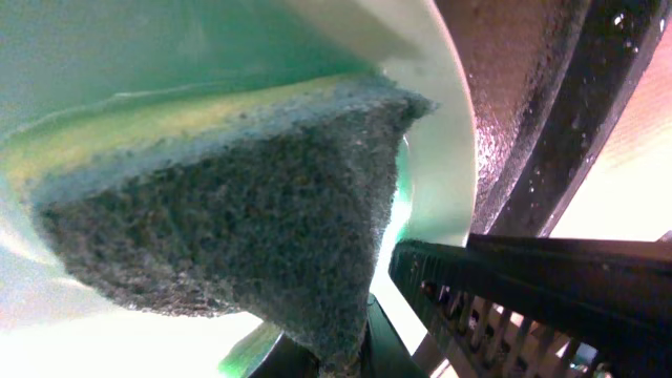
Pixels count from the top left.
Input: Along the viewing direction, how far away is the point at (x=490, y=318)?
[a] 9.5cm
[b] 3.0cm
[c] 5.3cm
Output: [a]
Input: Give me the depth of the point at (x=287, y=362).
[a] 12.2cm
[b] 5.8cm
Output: [b]
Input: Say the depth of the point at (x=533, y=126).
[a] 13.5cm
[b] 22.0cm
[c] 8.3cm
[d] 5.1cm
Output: [a]
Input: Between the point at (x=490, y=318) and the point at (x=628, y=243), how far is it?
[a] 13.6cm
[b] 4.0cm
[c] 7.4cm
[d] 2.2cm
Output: [b]
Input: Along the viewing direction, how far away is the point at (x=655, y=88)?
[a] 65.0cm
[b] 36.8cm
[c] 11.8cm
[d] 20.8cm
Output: [d]
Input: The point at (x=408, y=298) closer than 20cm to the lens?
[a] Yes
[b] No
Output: [a]
